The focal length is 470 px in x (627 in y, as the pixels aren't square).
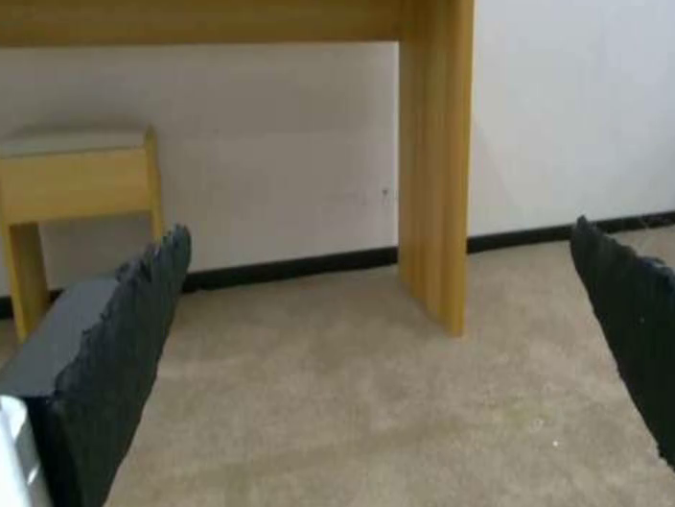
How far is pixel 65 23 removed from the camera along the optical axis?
3.847 ft

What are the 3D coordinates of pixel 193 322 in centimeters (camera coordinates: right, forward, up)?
(-39.4, 129.9, -14.1)

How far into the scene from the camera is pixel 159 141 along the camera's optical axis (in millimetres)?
1378

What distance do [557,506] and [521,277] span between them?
0.83 meters

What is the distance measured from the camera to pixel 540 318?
1250 mm

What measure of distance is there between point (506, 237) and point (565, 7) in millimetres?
621

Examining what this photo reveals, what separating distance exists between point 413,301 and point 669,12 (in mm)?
1294

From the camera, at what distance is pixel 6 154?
1.05m

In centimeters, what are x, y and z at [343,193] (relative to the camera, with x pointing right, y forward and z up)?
(2.4, 154.0, 14.8)

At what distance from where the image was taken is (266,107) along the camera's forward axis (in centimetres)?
143.6

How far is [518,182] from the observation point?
5.467 ft

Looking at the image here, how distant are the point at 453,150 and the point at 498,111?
572 mm

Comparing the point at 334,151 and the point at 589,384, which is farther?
the point at 334,151

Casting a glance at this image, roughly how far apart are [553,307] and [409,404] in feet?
1.92

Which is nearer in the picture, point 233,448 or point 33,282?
point 233,448

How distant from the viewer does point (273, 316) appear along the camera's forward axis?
1.31 meters

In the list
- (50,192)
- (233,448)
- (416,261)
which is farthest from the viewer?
(416,261)

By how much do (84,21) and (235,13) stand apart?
373mm

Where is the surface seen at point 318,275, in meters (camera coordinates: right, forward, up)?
(-0.058, 1.546, -0.053)

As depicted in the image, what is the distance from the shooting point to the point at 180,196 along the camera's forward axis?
1.42 m

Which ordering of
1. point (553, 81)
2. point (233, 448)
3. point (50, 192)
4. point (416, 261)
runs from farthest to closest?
point (553, 81)
point (416, 261)
point (50, 192)
point (233, 448)

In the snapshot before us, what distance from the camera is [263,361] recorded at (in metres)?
1.12

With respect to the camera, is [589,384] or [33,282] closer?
[589,384]
